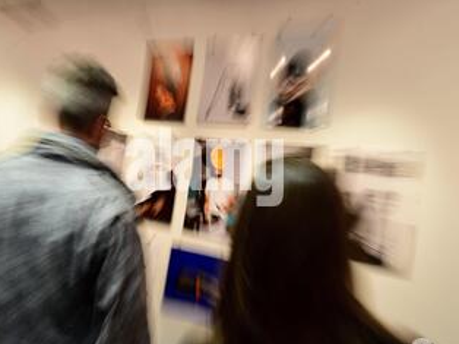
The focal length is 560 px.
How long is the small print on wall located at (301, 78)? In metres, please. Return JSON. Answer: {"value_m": 0.402}
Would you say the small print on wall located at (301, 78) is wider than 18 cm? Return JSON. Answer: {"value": true}
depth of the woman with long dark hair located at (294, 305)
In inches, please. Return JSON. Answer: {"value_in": 47.7}
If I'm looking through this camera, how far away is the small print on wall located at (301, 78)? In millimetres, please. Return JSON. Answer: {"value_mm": 2290}
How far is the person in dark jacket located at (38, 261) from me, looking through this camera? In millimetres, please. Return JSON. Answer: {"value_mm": 1425}
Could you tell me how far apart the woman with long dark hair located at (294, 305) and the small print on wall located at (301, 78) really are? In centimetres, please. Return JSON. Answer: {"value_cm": 130.0}
